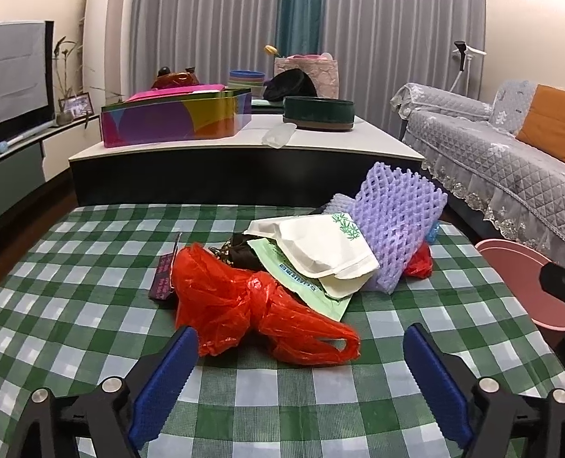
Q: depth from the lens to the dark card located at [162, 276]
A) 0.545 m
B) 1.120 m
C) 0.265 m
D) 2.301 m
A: C
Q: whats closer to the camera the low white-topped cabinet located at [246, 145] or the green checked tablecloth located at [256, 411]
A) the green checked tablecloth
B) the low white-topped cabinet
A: A
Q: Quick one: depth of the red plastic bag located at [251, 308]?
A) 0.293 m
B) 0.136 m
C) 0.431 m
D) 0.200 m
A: D
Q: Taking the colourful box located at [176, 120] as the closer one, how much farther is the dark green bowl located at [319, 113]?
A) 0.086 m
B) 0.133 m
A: A
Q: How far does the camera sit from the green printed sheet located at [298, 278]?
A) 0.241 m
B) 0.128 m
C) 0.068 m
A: A
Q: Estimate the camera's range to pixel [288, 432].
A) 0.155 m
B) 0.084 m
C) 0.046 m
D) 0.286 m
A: A
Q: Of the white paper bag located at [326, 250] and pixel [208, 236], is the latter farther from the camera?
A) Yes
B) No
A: A
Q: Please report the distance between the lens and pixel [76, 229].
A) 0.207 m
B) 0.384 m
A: B
